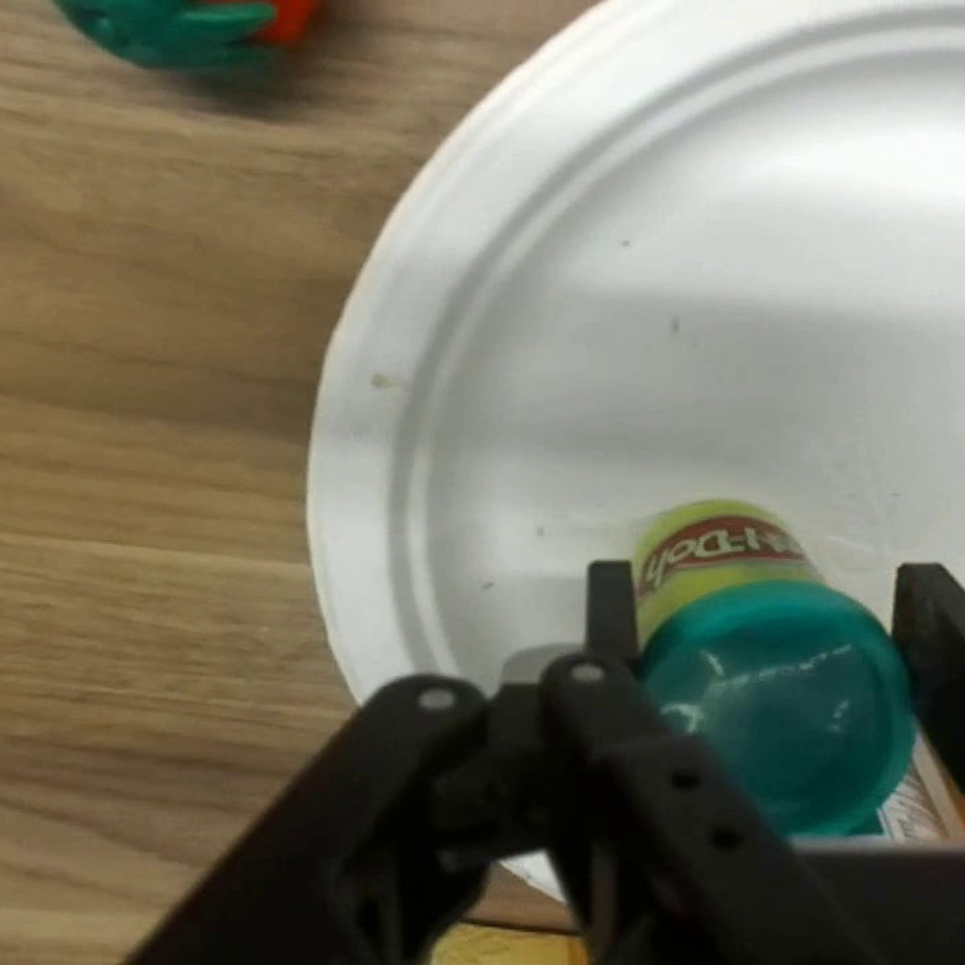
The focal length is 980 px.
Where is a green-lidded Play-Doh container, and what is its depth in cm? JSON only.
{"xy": [782, 698], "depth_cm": 15.7}
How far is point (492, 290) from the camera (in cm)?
16.8
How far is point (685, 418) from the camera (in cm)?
19.5
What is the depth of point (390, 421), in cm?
17.3
